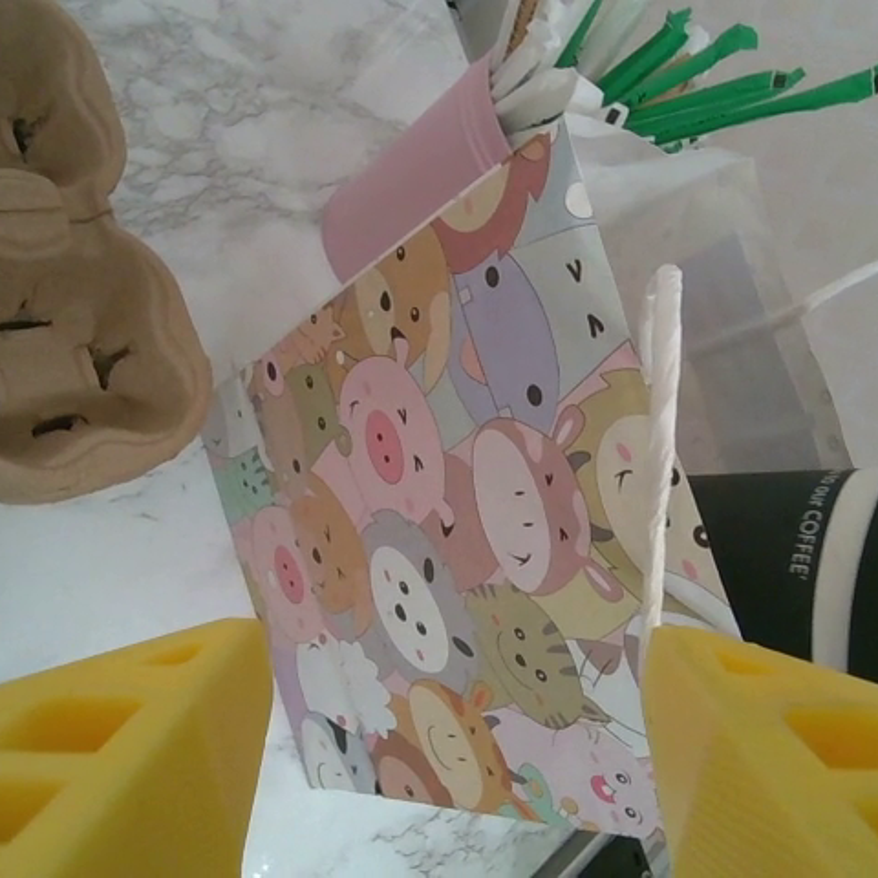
fingertips to the cup at pixel x=822, y=558: 12 cm
